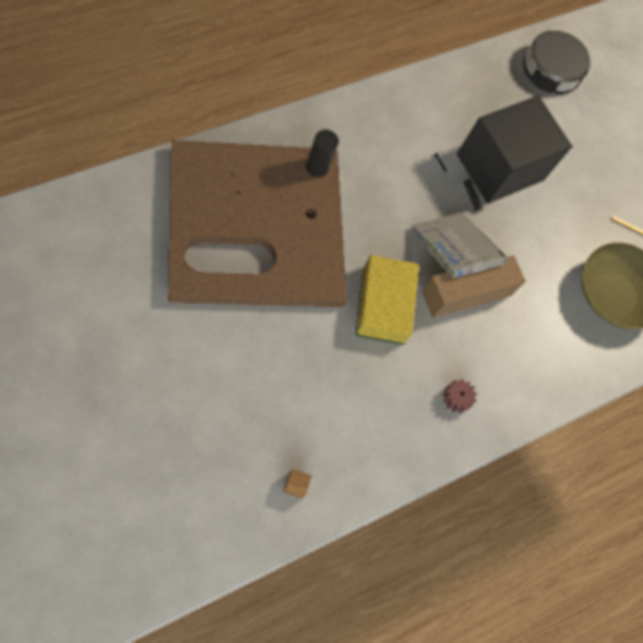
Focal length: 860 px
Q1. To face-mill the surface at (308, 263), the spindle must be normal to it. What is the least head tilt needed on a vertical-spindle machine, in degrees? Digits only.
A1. 0

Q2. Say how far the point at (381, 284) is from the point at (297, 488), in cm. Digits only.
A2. 25

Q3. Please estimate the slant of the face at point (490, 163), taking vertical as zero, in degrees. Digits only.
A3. 0

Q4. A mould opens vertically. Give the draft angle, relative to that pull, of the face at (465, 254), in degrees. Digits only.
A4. 60

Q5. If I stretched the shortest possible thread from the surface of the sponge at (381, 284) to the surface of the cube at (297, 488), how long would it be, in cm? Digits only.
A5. 18

